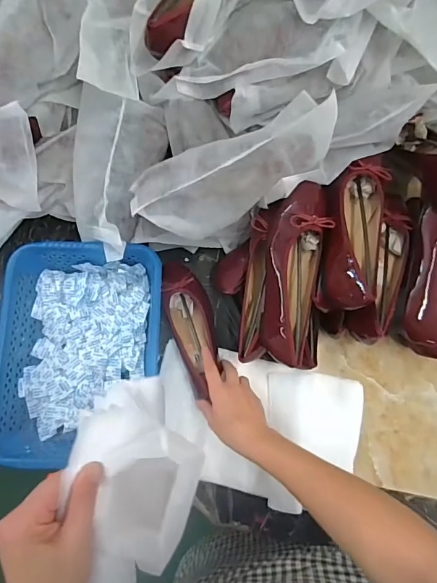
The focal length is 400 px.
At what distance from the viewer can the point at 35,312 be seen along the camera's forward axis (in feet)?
2.22

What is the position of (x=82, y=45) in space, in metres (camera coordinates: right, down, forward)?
(-0.165, -0.300, 0.492)

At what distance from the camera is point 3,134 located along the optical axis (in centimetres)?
54.3

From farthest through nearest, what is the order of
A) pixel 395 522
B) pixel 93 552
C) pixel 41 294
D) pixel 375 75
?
pixel 41 294
pixel 375 75
pixel 395 522
pixel 93 552

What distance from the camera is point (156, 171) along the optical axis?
59.7 centimetres

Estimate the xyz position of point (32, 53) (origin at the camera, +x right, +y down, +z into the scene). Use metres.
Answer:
(-0.241, -0.310, 0.526)

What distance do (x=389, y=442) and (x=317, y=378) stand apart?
0.504ft

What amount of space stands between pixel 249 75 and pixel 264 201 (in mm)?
166

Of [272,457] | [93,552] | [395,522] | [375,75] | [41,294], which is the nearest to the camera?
[93,552]

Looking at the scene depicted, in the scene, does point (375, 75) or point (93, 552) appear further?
point (375, 75)

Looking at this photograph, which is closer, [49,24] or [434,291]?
[49,24]

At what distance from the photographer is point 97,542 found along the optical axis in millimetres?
319

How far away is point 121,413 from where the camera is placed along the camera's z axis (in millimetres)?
365

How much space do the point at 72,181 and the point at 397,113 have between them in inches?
18.48

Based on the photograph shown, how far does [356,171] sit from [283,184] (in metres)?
0.11

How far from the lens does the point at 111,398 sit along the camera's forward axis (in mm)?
504

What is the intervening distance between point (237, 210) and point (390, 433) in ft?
1.38

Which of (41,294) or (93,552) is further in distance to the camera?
(41,294)

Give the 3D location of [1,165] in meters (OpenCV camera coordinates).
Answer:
(-0.294, -0.171, 0.549)

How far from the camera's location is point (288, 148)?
0.53 meters

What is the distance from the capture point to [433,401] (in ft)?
2.12

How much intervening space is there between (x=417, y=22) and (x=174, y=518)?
0.64 meters

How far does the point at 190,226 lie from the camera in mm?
609
